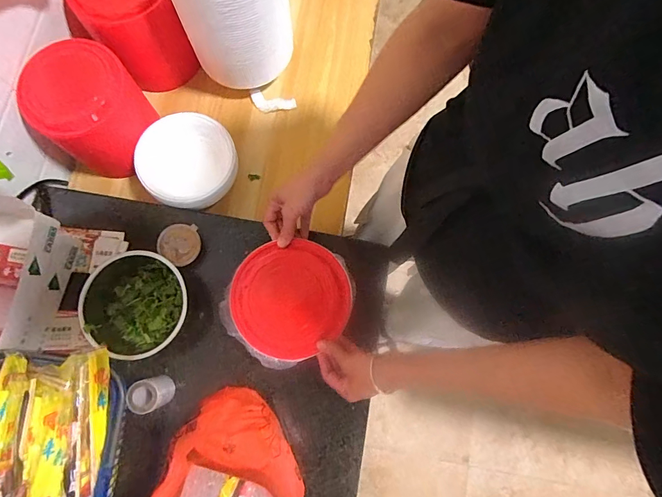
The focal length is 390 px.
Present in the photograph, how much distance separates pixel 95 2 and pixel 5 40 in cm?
13.1

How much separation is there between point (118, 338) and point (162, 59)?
1.526 feet

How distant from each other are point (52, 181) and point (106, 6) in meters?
0.292

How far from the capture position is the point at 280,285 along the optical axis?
544 millimetres

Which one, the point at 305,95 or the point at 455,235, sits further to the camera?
the point at 305,95

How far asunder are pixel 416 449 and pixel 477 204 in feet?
3.766

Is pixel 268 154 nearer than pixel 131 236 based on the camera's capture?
No

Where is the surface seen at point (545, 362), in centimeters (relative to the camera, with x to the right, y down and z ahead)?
(19.6, 10.5, 36.4)

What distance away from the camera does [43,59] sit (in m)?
0.552

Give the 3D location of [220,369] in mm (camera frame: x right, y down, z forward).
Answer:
(-166, 182, 569)

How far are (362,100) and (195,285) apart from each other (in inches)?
14.64

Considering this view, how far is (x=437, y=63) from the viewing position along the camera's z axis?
1.368ft

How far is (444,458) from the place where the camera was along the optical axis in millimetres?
1283

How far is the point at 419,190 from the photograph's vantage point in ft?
1.553

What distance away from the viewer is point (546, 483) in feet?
4.152

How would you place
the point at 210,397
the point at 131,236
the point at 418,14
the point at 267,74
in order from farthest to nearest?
the point at 267,74
the point at 131,236
the point at 210,397
the point at 418,14

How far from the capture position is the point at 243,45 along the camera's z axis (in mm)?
583

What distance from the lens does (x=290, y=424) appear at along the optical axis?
555mm

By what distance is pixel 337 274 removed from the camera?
0.555 metres

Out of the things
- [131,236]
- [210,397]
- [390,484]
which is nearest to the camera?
[210,397]

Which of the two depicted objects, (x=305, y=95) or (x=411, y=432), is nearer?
(x=305, y=95)

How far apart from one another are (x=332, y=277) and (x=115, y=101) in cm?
40.9

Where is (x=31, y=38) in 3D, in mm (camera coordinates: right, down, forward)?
(-444, -311, 560)
